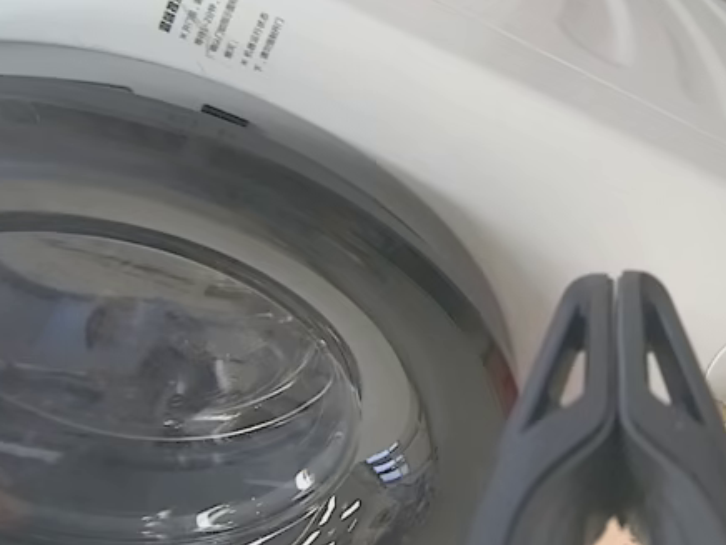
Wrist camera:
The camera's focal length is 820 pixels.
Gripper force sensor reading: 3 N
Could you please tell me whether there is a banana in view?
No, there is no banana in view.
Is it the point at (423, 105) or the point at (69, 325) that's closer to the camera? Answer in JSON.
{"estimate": "point at (423, 105)"}
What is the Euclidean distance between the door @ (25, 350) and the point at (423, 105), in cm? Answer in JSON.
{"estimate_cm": 29.6}
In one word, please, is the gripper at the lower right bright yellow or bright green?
Grey
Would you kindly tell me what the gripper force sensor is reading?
The gripper force sensor is reading 3 N.
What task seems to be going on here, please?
Operating a washing machine door
